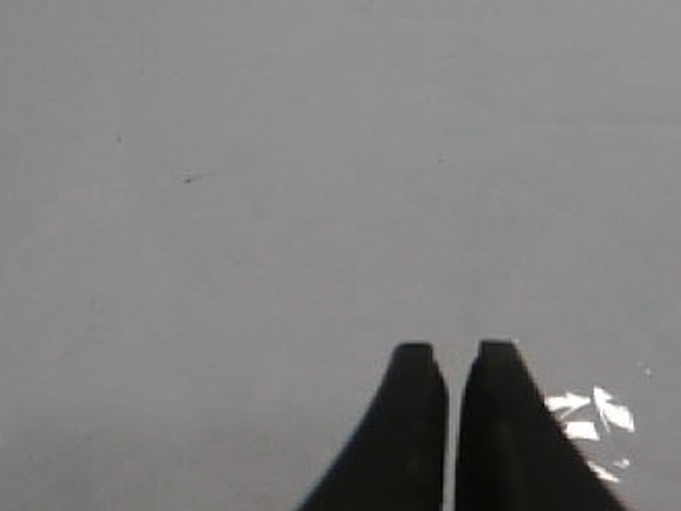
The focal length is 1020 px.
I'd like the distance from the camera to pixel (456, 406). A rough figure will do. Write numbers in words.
eighteen centimetres
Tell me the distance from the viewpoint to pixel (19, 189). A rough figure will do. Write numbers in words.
twenty-two centimetres
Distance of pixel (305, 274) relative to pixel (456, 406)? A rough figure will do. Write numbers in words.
five centimetres
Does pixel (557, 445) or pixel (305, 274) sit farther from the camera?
pixel (305, 274)
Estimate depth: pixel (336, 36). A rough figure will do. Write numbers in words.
twenty-one centimetres
